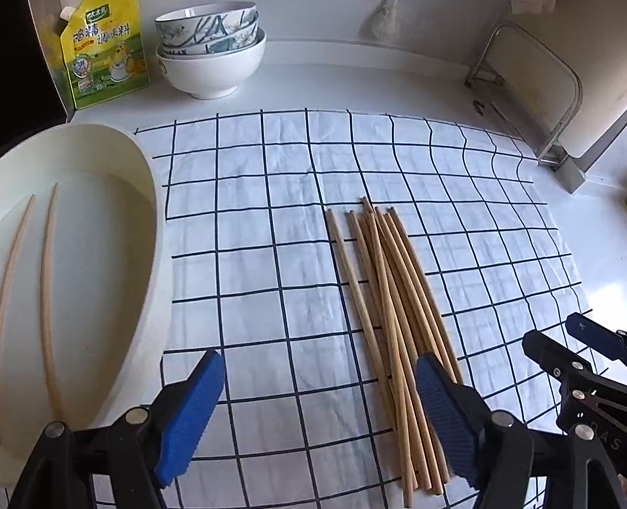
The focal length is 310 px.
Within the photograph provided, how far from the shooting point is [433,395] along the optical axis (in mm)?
94

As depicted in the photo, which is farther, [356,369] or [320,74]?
[320,74]

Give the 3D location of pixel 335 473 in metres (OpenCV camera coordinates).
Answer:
(0.014, 0.145, 0.169)

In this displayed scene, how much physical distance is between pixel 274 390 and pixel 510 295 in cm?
23.2

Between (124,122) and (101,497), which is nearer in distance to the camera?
(101,497)

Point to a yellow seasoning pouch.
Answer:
(104, 45)

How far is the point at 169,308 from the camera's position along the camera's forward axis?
0.188 meters

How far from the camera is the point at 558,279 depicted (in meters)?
0.272

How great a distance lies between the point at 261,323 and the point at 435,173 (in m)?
0.245

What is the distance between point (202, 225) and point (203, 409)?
0.607 feet

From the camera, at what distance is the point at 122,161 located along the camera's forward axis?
0.216 m

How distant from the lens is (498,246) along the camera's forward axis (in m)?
0.281

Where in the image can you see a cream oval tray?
(146, 258)

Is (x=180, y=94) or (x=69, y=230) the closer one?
(x=69, y=230)

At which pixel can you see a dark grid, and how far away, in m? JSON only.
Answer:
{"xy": [269, 237], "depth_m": 0.252}

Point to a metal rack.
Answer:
(574, 80)

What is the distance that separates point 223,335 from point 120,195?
151mm

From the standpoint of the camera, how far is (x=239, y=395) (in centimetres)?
18.9

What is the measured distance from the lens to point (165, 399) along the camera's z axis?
0.080 meters

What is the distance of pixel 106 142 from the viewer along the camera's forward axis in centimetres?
20.4

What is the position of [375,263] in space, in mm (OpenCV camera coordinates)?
(50, 7, 245)
